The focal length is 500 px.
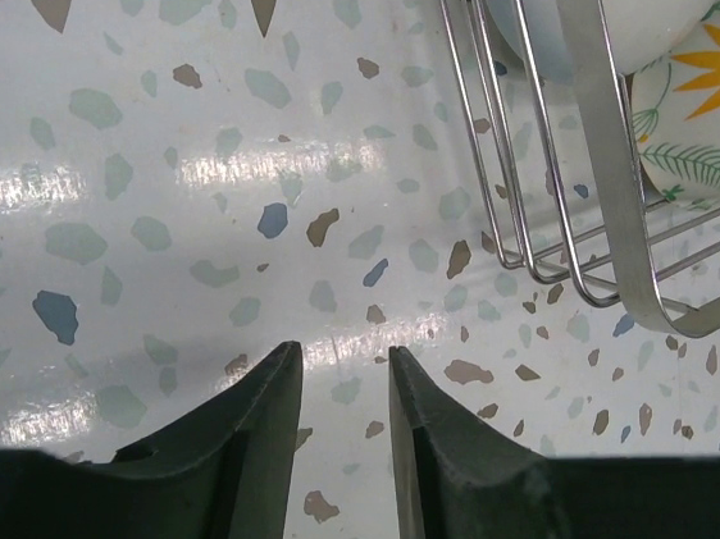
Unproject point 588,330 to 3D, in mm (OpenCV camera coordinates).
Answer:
(135, 36, 291)

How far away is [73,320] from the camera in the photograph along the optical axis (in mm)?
189

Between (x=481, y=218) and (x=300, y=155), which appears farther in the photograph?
(x=481, y=218)

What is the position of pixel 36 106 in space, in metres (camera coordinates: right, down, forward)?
(-0.116, -0.058, 0.180)

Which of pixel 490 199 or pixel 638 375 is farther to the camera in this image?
pixel 638 375

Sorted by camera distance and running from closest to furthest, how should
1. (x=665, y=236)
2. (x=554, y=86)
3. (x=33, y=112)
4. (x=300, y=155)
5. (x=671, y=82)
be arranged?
(x=33, y=112) → (x=300, y=155) → (x=671, y=82) → (x=554, y=86) → (x=665, y=236)

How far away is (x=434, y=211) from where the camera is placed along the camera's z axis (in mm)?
245

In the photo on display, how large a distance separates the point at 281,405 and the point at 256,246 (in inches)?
4.65

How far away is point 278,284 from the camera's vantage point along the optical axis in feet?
0.716

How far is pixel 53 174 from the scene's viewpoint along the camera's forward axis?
184 mm

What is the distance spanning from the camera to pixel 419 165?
0.789ft

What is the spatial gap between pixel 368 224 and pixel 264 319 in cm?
6.4

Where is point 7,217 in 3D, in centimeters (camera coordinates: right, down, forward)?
(-12.6, -1.9, 17.9)

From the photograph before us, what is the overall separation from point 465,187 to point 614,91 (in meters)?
0.118

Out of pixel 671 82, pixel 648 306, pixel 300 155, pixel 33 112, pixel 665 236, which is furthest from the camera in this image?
pixel 665 236

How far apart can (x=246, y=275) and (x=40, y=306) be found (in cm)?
7.6

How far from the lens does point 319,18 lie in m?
0.217

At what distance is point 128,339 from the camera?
19.7 centimetres

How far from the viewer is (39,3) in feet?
0.585

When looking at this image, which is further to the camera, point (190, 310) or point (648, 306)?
point (190, 310)

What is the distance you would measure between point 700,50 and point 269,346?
24.7 cm

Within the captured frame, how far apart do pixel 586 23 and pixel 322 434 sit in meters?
0.190

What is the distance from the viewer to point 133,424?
0.200m
